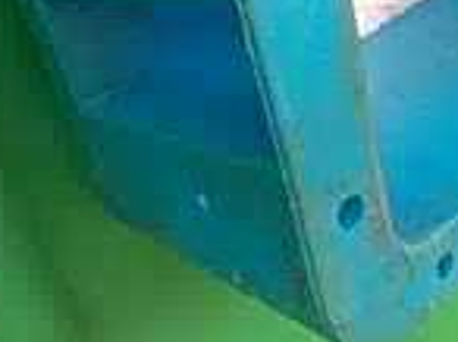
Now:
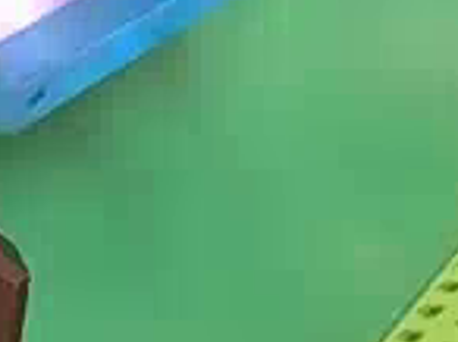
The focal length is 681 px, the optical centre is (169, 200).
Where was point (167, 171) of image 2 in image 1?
out of view
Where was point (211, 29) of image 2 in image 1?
out of view
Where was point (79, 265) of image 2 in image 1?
out of view
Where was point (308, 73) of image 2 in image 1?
out of view
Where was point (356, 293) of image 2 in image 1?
out of view
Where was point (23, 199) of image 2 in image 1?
out of view
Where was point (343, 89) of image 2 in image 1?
out of view
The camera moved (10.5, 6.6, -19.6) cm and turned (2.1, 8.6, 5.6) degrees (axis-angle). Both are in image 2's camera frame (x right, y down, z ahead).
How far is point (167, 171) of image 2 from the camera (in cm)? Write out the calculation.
Match in image 1: out of view, so can't triangulate
Depth ≈ 54.9 cm
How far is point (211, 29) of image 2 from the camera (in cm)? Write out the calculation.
Match in image 1: out of view, so can't triangulate
Depth ≈ 55.4 cm
